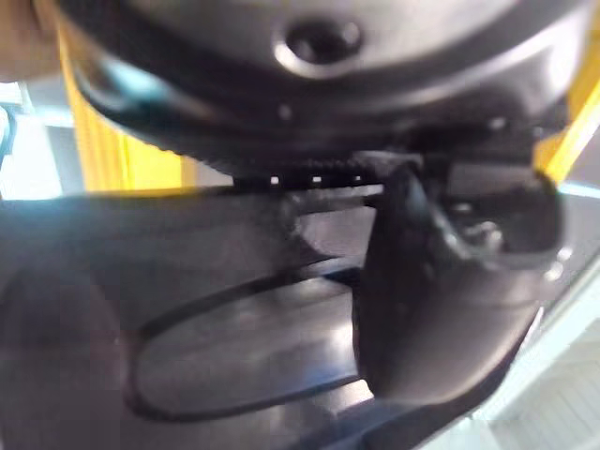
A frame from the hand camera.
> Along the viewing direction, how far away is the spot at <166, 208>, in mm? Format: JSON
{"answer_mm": 74}
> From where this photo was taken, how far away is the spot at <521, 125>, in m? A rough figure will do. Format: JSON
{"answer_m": 0.04}
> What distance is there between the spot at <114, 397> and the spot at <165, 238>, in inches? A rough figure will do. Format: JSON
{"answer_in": 2}
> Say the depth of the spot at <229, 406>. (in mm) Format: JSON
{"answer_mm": 97}
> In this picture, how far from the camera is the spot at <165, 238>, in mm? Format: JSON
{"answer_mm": 76}
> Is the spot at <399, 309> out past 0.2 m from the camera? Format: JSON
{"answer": false}
